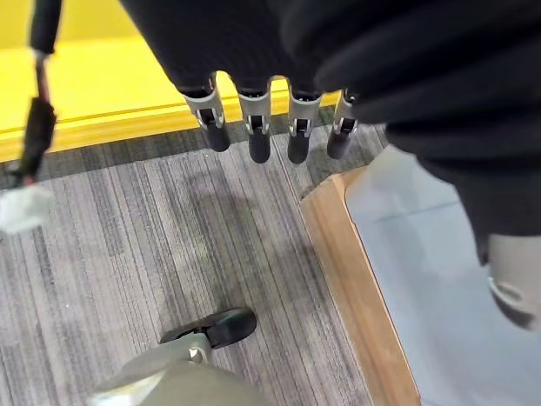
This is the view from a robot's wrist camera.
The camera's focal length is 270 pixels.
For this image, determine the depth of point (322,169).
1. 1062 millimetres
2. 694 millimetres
2. 694 millimetres
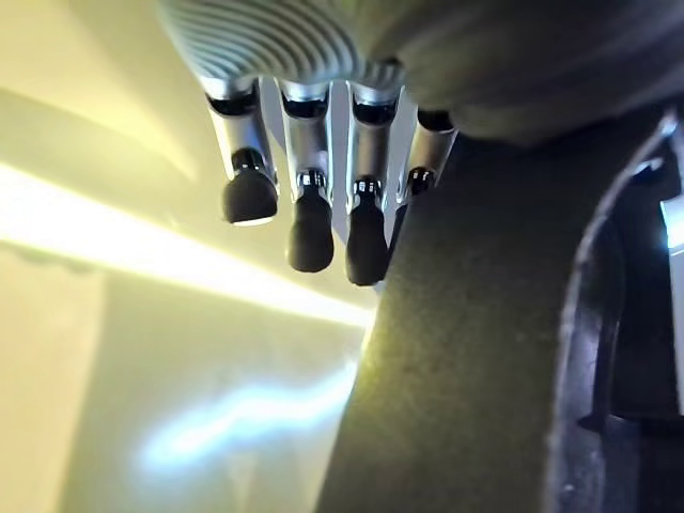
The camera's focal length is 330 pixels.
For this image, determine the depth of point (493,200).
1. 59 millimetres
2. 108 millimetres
1. 59 millimetres
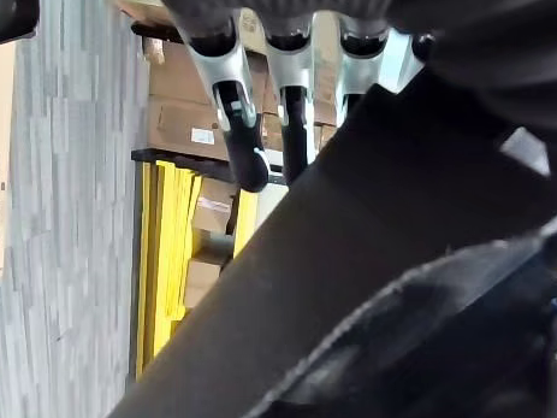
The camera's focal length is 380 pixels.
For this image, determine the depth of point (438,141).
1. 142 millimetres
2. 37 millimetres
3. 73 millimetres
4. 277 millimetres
3. 73 millimetres
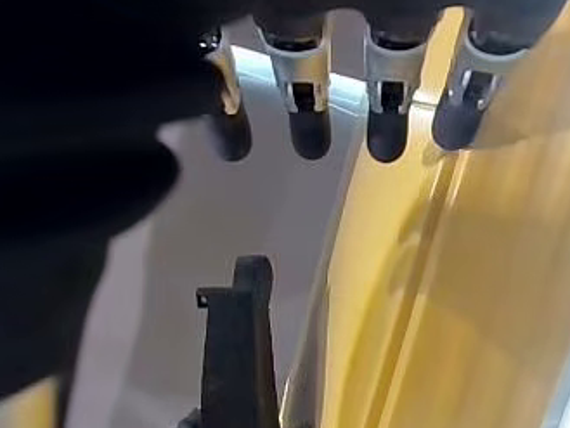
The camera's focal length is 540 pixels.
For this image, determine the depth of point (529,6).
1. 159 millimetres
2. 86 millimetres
2. 86 millimetres
